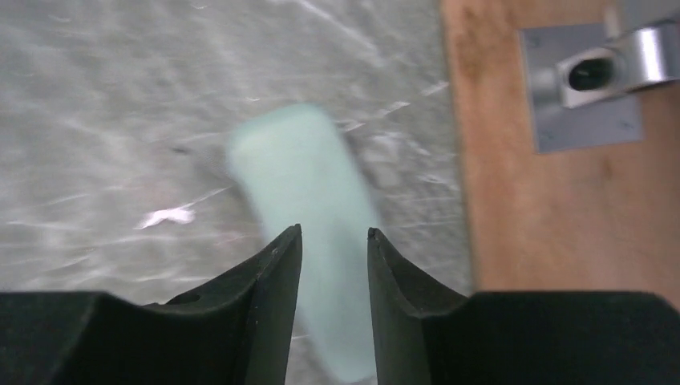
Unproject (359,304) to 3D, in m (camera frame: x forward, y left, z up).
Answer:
(0.215, -0.008, -0.070)

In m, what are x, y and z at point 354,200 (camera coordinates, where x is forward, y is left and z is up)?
(0.217, -0.005, -0.006)

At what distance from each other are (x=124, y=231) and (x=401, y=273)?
223 mm

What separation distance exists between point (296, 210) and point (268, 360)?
121mm

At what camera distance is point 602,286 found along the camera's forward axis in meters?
0.29

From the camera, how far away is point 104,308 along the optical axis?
3.5cm

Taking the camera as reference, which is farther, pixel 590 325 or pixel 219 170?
pixel 219 170

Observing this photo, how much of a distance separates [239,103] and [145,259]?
0.420 feet

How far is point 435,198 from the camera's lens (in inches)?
10.87

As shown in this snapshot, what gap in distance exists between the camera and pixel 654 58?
219 millimetres

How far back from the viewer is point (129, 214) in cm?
24.0

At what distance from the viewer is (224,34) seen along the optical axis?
0.25m

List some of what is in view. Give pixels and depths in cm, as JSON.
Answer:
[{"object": "metal bracket", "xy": [597, 72], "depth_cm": 24.2}, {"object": "case", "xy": [309, 172], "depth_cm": 20.8}]

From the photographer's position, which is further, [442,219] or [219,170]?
[442,219]

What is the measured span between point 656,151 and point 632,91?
0.09m

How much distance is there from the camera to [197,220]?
24.7cm

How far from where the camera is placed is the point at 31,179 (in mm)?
231

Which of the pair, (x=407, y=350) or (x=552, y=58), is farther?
(x=552, y=58)
